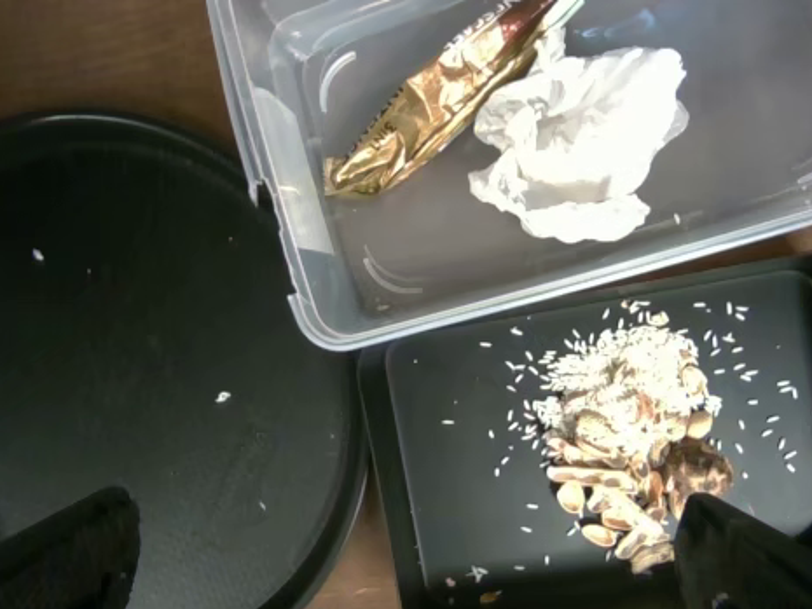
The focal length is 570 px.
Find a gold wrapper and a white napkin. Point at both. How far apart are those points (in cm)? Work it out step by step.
Gold wrapper: at (484, 60), depth ≈ 30.2 cm
White napkin: at (580, 121), depth ≈ 27.4 cm
Offset across the image ≈ 6.0 cm
Depth offset = 30.2 - 27.4 = 2.8 cm
Straight-line distance = √(offset across the image² + depth offset²) = √(6.0² + 2.8²) = 6.6 cm
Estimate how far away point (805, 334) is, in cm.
31.7
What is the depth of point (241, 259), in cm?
34.7
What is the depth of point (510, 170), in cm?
28.3
